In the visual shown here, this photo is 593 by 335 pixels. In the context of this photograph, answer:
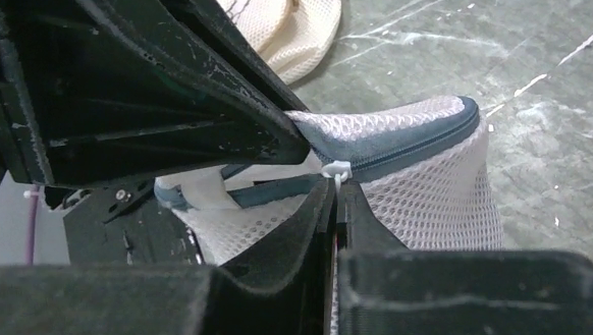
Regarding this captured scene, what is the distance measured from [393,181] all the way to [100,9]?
4.22 inches

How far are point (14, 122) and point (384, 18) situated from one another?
0.36m

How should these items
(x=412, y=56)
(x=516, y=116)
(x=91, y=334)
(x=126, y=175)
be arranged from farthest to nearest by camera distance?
(x=412, y=56) → (x=516, y=116) → (x=126, y=175) → (x=91, y=334)

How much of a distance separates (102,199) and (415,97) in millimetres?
325

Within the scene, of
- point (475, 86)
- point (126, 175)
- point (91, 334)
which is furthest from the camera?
point (475, 86)

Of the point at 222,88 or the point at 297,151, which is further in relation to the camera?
the point at 297,151

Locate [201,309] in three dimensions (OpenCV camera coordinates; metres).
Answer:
(-0.007, 0.010, 0.034)

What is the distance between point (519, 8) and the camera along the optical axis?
1.160ft

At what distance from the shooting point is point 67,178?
0.14 meters

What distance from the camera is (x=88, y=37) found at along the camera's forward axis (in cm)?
10.9

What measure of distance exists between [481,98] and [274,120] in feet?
0.83

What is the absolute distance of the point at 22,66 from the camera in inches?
3.89

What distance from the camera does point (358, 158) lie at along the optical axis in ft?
0.50

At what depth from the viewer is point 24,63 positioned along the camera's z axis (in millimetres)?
99

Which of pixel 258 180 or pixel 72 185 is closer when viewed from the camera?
pixel 72 185

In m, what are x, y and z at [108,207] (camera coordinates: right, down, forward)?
(-0.182, 0.038, 0.466)

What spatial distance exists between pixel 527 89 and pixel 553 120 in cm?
3.4

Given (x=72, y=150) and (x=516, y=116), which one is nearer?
(x=72, y=150)

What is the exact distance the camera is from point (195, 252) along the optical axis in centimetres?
40.2

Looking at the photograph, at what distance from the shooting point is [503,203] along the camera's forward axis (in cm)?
29.8

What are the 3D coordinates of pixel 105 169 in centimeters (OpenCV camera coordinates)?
(-5.7, 0.0, 14.3)

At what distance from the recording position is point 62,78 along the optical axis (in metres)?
0.12

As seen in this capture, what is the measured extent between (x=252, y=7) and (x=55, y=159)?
1.174 feet
